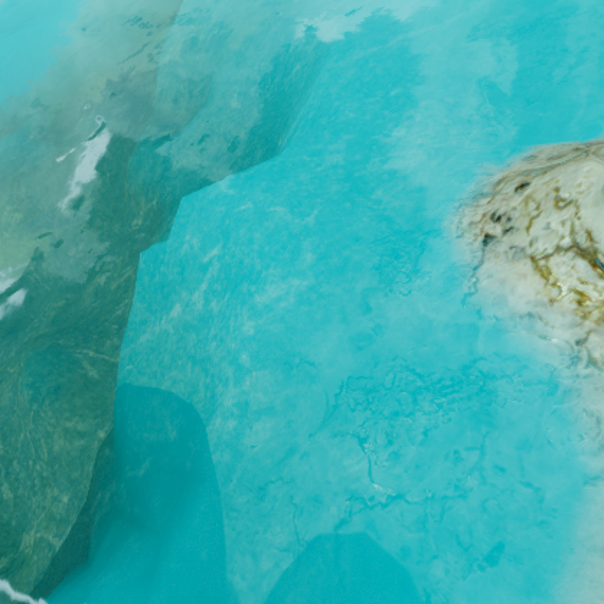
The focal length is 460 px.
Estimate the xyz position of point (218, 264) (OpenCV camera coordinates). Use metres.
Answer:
(-1.53, -0.64, 8.29)

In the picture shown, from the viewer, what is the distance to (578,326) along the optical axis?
16.8 ft

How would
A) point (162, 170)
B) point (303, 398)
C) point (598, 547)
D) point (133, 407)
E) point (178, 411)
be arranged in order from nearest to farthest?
point (598, 547)
point (303, 398)
point (178, 411)
point (133, 407)
point (162, 170)

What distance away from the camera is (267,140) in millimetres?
13786

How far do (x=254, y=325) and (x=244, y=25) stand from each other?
14.1m

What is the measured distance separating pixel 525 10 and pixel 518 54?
4.94ft

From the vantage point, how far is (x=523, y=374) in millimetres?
5246

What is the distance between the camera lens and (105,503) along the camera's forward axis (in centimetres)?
951

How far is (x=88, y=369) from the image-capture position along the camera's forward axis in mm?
12573

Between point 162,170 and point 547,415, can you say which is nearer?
point 547,415

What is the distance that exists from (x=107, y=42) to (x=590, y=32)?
75.1ft

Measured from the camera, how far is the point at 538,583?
413 centimetres

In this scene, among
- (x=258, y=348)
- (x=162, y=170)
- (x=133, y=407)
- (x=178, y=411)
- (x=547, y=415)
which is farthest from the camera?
(x=162, y=170)

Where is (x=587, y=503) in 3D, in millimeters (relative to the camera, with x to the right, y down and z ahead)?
(2632, 1887, 4313)

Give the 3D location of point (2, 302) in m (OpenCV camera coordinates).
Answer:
(-13.31, 0.05, 19.74)

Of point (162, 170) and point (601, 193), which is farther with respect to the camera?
point (162, 170)

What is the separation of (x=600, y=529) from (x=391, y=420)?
220 cm

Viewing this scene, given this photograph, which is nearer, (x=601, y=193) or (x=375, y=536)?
(x=375, y=536)

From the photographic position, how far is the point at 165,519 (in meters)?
7.38

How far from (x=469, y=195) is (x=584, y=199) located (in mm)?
1684

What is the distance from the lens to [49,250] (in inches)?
807

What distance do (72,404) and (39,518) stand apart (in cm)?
321

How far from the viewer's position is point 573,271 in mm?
5297
